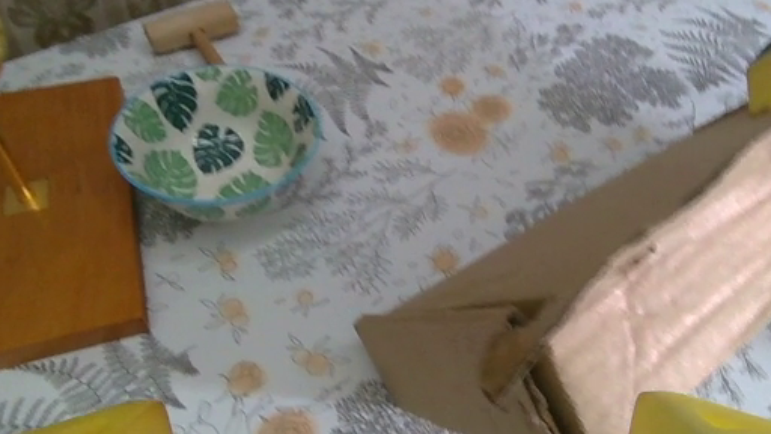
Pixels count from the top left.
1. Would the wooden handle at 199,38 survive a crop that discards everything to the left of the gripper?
no
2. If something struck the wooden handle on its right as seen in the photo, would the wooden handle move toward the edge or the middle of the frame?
the edge
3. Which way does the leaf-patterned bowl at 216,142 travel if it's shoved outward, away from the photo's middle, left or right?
left
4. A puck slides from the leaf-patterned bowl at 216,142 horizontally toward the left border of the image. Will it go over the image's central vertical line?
no
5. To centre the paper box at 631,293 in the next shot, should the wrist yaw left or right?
right
